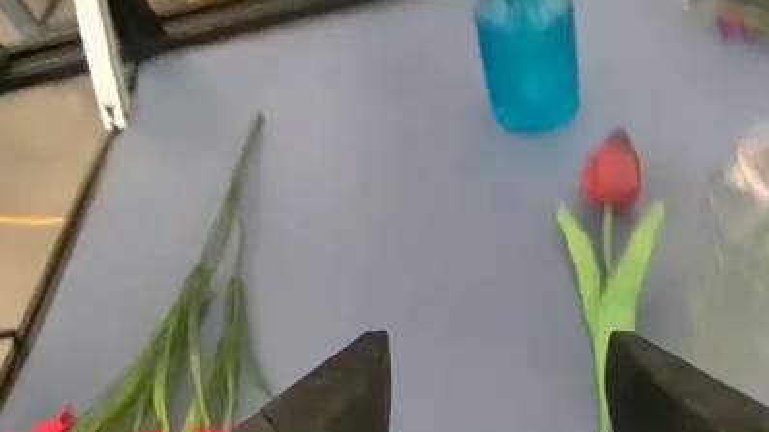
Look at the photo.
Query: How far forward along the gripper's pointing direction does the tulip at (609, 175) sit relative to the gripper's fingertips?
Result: 25.0 centimetres
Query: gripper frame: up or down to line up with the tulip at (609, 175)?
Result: down
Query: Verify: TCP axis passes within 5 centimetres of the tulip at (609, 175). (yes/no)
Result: no
